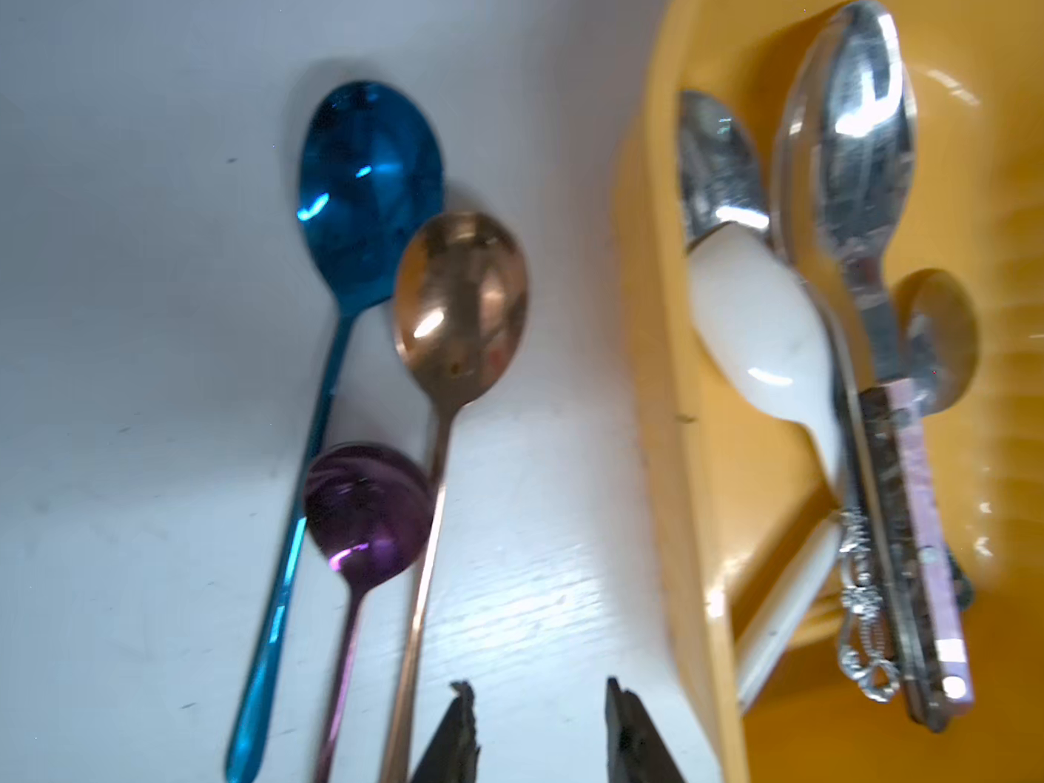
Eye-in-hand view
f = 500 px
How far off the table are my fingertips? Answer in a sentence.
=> The drop is 8.0 cm.
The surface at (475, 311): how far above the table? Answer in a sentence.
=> Its height is 1.8 cm.
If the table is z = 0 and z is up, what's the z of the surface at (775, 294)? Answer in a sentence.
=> Its height is 2.1 cm.
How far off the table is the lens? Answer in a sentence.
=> The camera is at 16.5 cm.
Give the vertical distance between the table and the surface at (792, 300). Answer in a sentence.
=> Its height is 2.1 cm.
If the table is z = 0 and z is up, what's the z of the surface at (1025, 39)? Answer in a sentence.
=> Its height is 2.3 cm.
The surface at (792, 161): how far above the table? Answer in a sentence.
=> Its height is 2.2 cm.
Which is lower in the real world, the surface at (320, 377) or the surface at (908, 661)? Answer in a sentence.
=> The surface at (320, 377) is lower.
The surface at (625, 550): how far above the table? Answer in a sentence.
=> It's 0.0 cm up.
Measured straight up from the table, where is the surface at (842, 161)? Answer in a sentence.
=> It's 2.7 cm up.
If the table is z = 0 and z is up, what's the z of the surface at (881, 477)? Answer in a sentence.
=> It's 2.7 cm up.
